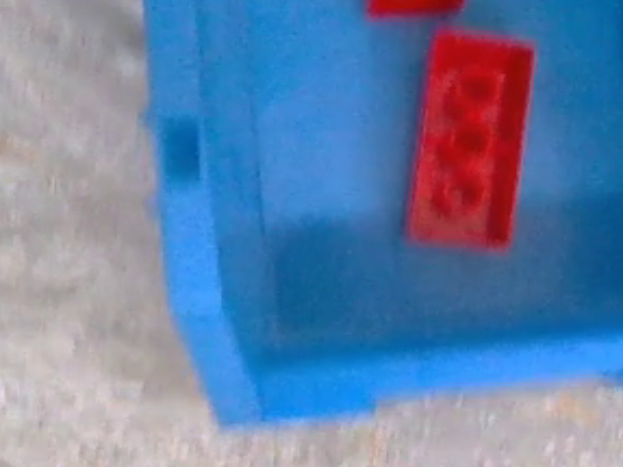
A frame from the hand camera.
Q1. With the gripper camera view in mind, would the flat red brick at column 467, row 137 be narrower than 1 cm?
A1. no

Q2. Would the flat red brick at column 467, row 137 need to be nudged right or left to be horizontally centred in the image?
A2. left

